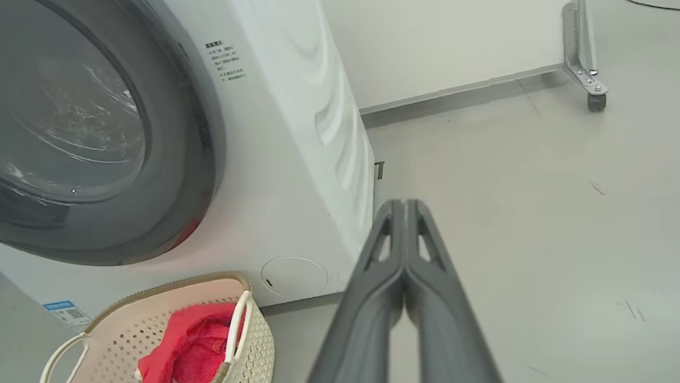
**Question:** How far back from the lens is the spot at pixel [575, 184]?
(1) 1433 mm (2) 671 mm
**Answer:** (2) 671 mm

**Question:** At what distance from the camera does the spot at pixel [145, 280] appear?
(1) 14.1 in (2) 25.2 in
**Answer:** (2) 25.2 in

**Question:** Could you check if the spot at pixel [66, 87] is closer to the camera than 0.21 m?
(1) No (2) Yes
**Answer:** (1) No

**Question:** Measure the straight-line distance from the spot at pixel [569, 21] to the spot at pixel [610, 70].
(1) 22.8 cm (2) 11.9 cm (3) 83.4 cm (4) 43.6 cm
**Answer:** (1) 22.8 cm

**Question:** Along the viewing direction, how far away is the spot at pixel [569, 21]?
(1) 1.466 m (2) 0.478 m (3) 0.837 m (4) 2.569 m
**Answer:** (3) 0.837 m

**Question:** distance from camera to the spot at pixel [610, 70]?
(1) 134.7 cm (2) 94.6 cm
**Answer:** (2) 94.6 cm

